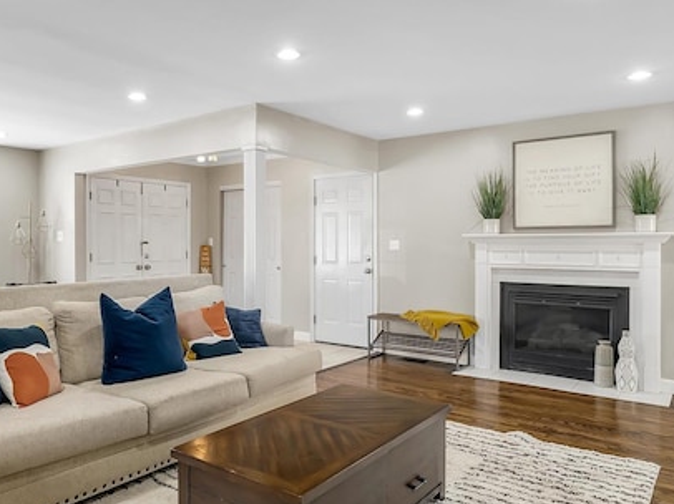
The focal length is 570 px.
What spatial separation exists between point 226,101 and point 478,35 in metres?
2.17

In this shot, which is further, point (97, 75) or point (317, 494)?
point (97, 75)

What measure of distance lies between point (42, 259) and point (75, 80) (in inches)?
137

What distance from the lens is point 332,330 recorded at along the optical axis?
22.7ft

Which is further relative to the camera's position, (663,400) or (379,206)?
(379,206)

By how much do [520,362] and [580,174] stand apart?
182cm

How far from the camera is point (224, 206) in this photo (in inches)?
315

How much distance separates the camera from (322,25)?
3.07 meters

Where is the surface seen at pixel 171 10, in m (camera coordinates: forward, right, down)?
(2.80, -0.84, -1.22)

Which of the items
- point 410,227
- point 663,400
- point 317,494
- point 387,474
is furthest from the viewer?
point 410,227

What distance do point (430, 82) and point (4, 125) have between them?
4.03 metres

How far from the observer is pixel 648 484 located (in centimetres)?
313

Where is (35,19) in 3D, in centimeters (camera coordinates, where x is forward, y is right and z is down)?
(282, -158, -122)

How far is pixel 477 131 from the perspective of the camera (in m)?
5.90

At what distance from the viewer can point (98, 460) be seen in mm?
2566

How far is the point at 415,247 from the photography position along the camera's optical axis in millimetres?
6278

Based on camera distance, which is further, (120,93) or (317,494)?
(120,93)

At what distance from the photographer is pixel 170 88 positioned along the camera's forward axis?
4.18 m

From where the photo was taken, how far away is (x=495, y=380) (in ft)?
17.6

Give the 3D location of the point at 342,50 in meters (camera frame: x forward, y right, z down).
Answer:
(3.48, 0.02, -1.23)

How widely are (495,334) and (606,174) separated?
1753mm

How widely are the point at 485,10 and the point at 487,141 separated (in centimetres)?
296

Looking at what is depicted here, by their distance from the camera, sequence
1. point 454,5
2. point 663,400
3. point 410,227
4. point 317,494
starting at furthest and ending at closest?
point 410,227
point 663,400
point 454,5
point 317,494
